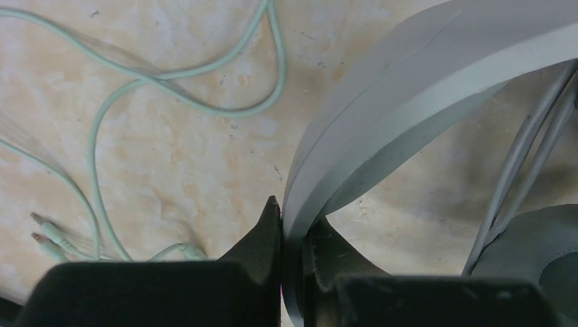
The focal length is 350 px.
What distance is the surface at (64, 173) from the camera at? 262 mm.
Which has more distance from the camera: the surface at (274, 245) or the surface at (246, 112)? The surface at (246, 112).
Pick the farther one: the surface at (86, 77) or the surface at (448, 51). The surface at (86, 77).
